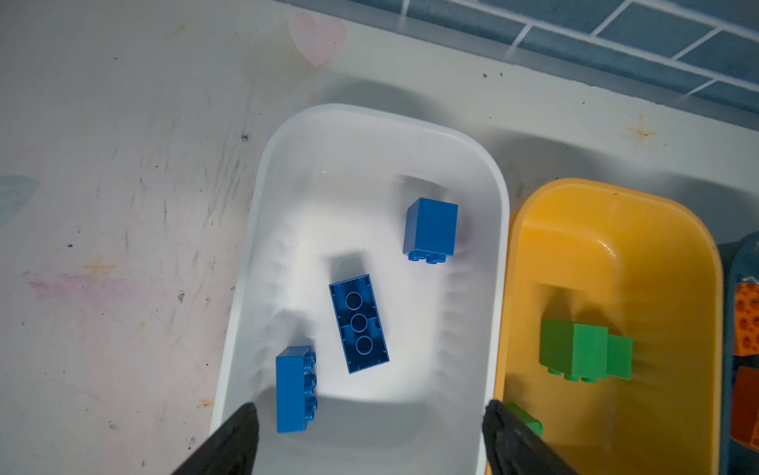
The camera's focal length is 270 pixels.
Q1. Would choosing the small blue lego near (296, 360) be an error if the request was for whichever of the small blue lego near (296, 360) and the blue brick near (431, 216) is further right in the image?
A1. yes

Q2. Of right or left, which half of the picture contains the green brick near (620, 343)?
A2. right

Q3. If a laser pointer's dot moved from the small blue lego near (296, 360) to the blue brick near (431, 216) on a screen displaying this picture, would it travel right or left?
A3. right

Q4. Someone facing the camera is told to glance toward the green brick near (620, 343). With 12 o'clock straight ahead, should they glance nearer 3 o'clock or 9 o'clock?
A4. 9 o'clock

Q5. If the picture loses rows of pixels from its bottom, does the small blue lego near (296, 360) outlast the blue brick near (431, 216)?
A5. no

